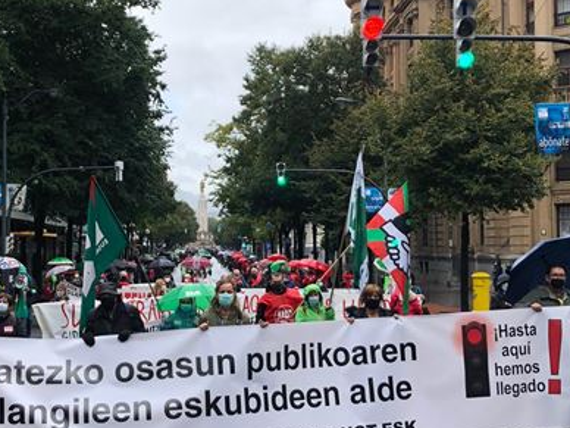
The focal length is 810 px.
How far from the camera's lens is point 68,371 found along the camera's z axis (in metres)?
6.32

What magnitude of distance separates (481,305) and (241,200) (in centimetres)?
3389

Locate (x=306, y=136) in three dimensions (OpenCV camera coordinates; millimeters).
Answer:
(1270, -4705, 49240)

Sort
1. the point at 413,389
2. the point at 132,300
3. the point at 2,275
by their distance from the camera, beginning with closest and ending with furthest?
the point at 413,389 → the point at 132,300 → the point at 2,275

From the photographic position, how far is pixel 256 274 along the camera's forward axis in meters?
28.5

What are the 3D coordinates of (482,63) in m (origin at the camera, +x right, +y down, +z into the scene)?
(6.05, -4.61, 25.50)

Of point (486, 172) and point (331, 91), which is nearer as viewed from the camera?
point (486, 172)

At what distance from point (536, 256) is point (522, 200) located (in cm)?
1690

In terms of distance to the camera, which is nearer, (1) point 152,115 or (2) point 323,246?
(1) point 152,115

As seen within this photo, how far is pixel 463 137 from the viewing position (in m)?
24.0

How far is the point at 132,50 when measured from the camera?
1388 inches

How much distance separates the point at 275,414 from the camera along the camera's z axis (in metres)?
6.61

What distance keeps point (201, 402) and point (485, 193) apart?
19.0 metres

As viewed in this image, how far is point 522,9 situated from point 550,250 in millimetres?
33244

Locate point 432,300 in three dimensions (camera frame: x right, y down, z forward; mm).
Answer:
(5919, 3491, 33194)

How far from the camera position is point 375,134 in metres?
31.0

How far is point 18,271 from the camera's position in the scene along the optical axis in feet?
61.2

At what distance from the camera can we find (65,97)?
113 feet

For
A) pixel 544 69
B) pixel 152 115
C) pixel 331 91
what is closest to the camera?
pixel 544 69

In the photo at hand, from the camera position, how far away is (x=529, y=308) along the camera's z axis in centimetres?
766

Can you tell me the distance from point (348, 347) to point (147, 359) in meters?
1.71

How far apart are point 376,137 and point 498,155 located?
6.01 metres

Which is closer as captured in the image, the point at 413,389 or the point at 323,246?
the point at 413,389
